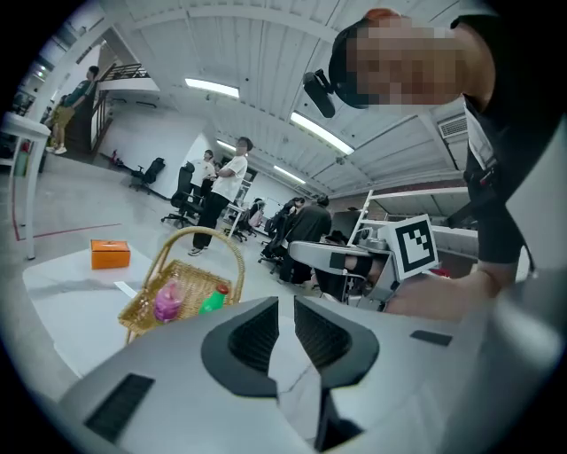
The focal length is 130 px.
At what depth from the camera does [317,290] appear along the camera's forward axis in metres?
2.341

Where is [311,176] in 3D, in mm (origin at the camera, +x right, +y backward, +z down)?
(956, -4581, -1928)

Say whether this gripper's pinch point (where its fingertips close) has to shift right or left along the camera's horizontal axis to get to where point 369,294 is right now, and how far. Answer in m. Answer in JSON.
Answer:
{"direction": "right", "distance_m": 0.096}

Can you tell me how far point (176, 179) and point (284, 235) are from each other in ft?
11.993

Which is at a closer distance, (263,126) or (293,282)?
(293,282)

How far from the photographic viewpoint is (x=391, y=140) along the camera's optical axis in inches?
63.77

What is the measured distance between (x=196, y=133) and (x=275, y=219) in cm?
378.2

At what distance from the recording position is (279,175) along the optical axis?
4.719 metres

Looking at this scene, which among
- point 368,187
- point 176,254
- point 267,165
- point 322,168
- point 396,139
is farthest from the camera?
point 267,165

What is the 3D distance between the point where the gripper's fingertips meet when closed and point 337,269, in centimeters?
7.1

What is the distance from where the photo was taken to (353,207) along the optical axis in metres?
2.572

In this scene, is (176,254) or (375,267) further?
(176,254)

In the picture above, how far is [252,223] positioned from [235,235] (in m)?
0.725

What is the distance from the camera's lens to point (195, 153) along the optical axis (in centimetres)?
346.5

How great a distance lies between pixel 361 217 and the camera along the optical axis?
6.305 ft

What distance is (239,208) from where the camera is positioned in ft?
8.985

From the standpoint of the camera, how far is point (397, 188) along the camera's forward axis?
2.100m

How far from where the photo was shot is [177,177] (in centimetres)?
317.5

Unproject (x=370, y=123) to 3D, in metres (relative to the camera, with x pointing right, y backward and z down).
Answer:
(1.354, -1.561, -1.670)

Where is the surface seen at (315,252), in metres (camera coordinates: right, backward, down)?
(0.038, -0.162, 0.029)

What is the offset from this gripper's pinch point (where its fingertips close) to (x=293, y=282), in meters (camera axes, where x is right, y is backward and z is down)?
(0.137, -1.999, 0.822)

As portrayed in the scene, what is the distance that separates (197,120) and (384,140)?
5041 millimetres

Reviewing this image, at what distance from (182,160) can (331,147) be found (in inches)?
162.14

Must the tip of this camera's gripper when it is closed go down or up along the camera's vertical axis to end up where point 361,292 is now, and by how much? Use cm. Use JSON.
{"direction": "down", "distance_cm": 3.1}

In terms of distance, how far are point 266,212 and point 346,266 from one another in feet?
16.251

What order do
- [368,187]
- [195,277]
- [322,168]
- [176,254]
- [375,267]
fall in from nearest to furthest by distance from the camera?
[375,267] < [195,277] < [176,254] < [368,187] < [322,168]

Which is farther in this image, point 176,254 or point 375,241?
point 176,254
